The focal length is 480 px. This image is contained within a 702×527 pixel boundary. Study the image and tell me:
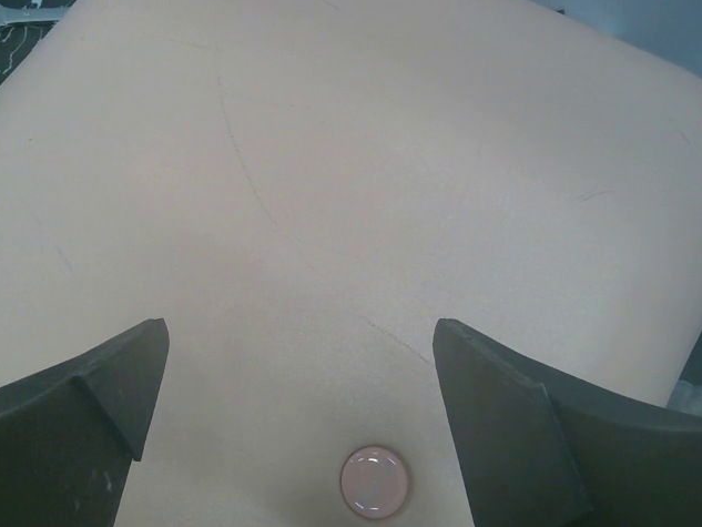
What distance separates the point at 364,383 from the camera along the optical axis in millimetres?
193

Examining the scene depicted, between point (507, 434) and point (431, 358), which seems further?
point (431, 358)

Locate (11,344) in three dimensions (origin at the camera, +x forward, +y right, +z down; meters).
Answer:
(0.191, -0.145, 0.035)

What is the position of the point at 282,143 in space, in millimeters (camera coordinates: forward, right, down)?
(222, -32, -56)

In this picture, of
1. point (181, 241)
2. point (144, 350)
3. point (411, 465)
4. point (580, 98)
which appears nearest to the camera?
point (144, 350)

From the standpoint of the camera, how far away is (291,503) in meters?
0.18

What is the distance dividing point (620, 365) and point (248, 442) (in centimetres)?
15.2

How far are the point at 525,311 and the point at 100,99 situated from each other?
0.22 metres

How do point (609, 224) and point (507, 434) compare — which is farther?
point (609, 224)

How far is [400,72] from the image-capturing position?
23.6 cm

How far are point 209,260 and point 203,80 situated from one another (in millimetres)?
93

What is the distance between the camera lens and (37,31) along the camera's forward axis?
0.51 meters

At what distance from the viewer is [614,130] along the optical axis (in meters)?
0.23

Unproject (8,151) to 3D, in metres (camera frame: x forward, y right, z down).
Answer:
(0.216, -0.165, -0.054)

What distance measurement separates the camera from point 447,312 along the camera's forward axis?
20.2 centimetres

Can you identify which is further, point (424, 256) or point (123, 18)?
point (123, 18)

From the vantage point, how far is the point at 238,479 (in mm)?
181

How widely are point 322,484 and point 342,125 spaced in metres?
0.15

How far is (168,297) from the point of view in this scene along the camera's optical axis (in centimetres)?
19.9

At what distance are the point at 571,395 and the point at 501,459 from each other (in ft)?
0.08

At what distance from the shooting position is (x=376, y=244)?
0.687 feet

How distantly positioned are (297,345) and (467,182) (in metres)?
0.10

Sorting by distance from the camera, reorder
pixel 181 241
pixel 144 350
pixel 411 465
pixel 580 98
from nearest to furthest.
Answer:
pixel 144 350 < pixel 411 465 < pixel 181 241 < pixel 580 98
